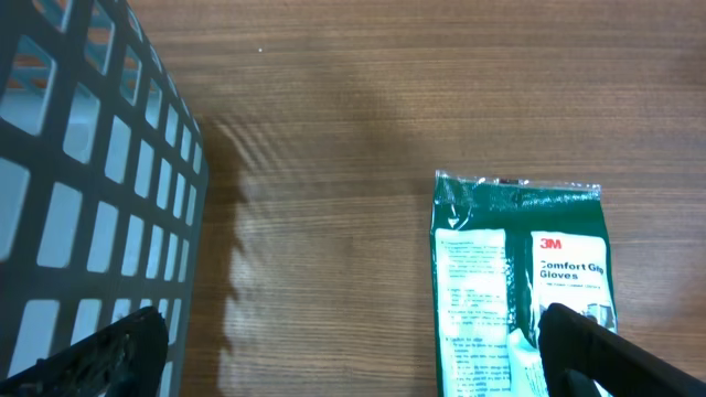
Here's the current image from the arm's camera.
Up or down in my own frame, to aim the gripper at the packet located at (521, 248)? down
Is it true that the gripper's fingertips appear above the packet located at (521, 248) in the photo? no
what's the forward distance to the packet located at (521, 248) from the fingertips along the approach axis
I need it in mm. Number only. 152
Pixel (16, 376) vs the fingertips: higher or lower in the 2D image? lower
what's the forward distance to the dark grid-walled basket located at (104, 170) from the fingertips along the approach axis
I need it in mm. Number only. 63
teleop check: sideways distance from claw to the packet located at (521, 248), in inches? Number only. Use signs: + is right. 4.9
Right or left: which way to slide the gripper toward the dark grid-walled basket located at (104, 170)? left
